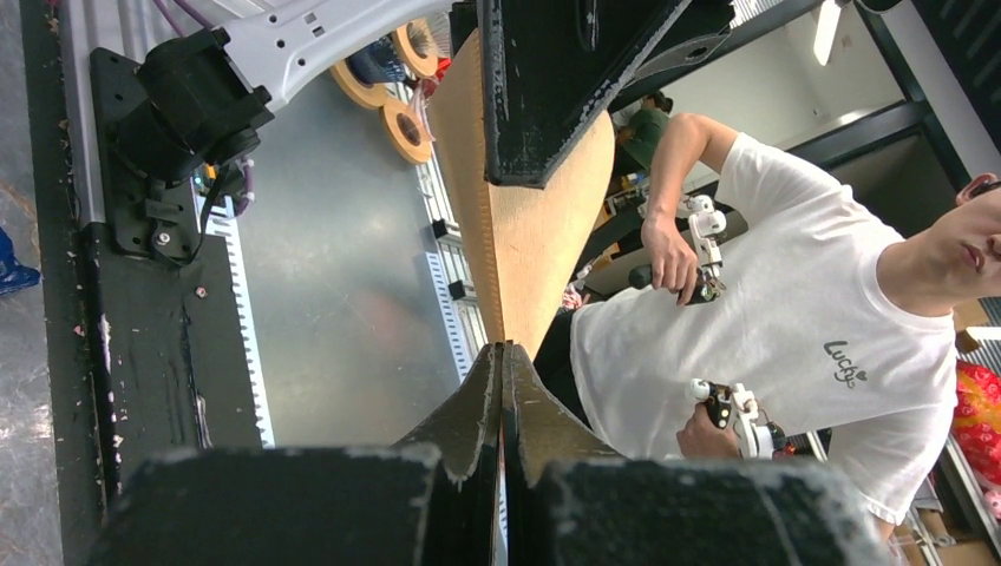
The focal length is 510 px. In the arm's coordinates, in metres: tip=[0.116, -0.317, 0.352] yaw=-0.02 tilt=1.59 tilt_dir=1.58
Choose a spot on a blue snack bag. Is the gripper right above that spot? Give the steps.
Blue snack bag: at (19, 277)
Going straight down, the gripper lands at: (502, 347)
Error right in the picture ≈ -0.083 m
Error up in the picture ≈ 0.134 m
Picture right, in the arm's axes = (cos(yaw), sin(yaw)) = (cos(-0.02), sin(-0.02)) = (1.000, -0.020)
Picture up, in the arm's axes = (-sin(yaw), cos(yaw)) = (0.020, 1.000)
Move = error right · picture right + error up · picture up = -0.083 · (1.000, -0.020) + 0.134 · (0.020, 1.000) = (-0.080, 0.136) m
New position = tip + move = (0.116, -0.317) + (-0.080, 0.136) = (0.036, -0.181) m
Length of the move = √((-0.080)² + 0.136²) = 0.158 m
Lined up (within 0.02 m)? 0.158 ≥ 0.02, so no
